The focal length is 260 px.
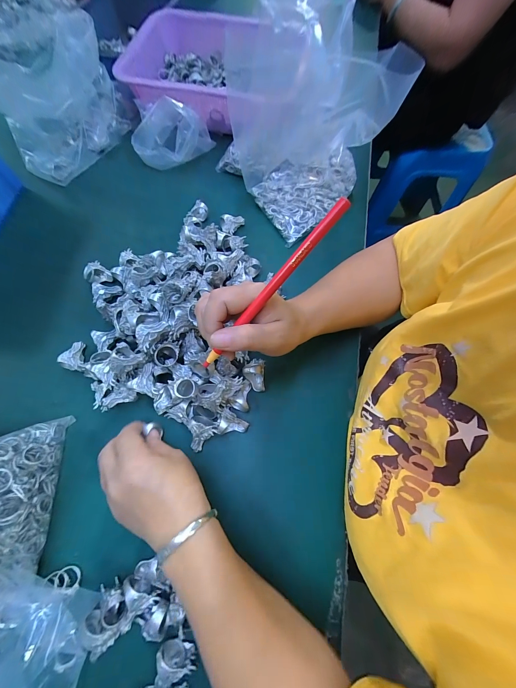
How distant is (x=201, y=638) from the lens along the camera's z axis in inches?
7.49

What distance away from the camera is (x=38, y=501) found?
262 millimetres

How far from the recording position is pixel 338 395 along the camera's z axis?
33.0cm

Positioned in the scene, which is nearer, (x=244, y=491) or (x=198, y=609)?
(x=198, y=609)

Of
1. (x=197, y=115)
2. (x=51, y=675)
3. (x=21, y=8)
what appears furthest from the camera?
(x=21, y=8)

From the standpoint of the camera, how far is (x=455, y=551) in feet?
0.46

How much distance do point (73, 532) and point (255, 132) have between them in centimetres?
56.3

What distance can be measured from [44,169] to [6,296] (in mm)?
223

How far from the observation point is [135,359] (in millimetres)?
292

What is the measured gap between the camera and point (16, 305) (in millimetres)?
389

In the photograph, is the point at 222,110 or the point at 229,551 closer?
the point at 229,551

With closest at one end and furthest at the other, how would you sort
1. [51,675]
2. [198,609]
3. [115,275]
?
1. [198,609]
2. [51,675]
3. [115,275]

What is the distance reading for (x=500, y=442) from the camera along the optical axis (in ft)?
0.48

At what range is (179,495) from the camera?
22.0 cm

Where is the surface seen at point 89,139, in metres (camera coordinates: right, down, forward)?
(-0.300, -0.365, 0.465)

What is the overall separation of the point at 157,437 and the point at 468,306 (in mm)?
305

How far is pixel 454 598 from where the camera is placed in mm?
126

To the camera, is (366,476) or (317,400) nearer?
(366,476)

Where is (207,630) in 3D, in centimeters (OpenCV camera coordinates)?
(-3.6, 20.7, 18.9)

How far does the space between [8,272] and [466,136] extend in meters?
1.16

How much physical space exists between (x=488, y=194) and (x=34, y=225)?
0.60 m

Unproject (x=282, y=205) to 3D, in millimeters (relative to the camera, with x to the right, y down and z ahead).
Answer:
(37, -212, 398)

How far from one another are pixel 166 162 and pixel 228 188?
11.3 centimetres
